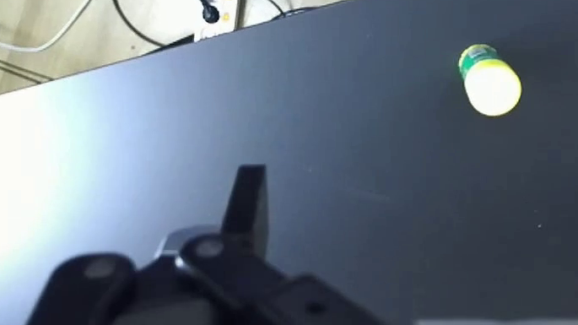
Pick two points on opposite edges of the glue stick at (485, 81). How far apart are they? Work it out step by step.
Physical size ~ 3.1 cm
Endpoints: (467, 98), (507, 63)
Apparent size = sqrt((507 - 467)**2 + (98 - 63)**2) = 53 px
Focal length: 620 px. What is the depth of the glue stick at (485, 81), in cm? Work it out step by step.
Distance = focal length * physical size / apparent size = 620 * 3.1 / 53 = 36.3 cm
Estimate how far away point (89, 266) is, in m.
0.106
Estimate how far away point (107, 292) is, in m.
0.102
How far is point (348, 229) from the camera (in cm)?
53.1
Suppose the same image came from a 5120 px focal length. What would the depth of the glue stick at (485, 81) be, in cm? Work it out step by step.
Distance = focal length * physical size / apparent size = 5120 * 3.1 / 53 = 299.5 cm
